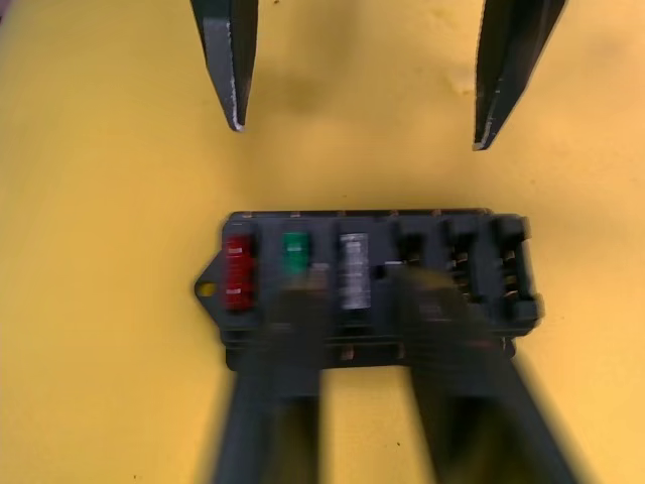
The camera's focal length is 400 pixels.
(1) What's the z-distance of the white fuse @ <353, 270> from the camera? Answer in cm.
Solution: Around 11.1 centimeters.
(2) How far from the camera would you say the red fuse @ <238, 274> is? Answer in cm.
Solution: Around 10.8 centimeters.
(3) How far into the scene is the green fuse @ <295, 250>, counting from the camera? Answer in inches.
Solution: Around 4.3 inches.
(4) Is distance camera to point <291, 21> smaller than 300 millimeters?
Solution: Yes.
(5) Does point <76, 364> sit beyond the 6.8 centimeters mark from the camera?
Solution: Yes.
